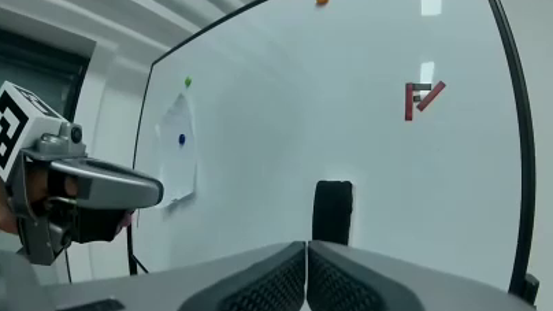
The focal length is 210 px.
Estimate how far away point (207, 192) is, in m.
0.463
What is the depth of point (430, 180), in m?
0.250
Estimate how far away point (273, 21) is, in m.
0.453
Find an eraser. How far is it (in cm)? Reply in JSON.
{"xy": [331, 213], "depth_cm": 30.4}
